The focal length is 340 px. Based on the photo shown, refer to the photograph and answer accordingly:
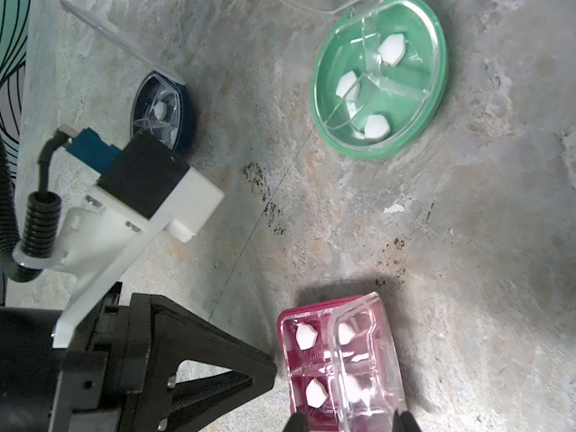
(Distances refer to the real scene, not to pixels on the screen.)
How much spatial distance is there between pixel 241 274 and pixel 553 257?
0.186 m

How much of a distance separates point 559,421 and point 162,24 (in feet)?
1.234

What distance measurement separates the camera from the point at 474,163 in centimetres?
14.7

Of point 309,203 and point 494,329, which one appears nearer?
point 494,329

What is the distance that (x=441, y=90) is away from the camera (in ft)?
0.481

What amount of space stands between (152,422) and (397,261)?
13.9 centimetres

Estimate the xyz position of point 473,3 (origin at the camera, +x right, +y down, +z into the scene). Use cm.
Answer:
(8.8, -9.4, 15.4)

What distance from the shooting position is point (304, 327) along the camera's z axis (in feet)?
0.614

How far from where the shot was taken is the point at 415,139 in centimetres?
16.7

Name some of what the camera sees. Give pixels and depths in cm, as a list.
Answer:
- round dark blue pillbox (161, 109): 29.6 cm

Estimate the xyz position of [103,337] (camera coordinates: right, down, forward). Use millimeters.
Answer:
(-74, 48, 149)

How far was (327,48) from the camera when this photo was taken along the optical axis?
18.7cm

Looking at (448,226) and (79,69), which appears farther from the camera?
(79,69)

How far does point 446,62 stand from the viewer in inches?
5.77

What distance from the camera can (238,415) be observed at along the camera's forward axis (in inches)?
9.27

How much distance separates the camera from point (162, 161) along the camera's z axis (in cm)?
16.4

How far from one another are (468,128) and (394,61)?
5.1 cm

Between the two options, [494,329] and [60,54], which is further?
[60,54]
